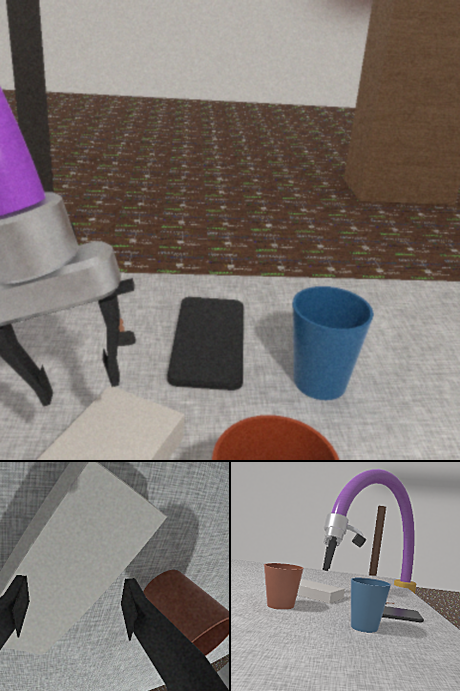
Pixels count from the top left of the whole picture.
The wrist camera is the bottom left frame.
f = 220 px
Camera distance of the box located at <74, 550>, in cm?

About 15.1 cm.

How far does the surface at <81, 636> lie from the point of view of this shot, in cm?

About 27.8 cm.

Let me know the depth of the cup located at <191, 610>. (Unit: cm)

About 20.3 cm.

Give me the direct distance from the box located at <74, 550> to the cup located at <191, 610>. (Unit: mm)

About 124 mm.

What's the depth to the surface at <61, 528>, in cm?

About 13.6 cm.

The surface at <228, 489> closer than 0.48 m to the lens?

Yes.

